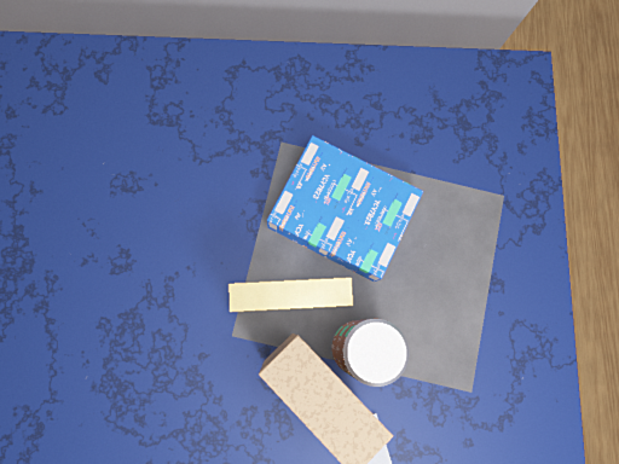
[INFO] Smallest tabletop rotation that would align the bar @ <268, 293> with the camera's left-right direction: 3°
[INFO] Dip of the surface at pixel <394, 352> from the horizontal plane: 0°
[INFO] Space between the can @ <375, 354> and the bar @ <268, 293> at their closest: 0.019 metres
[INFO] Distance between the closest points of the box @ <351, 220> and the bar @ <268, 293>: 0.010 metres
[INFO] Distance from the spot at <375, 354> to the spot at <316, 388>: 0.092 metres
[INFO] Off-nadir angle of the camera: 11°
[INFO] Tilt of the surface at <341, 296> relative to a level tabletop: 0°
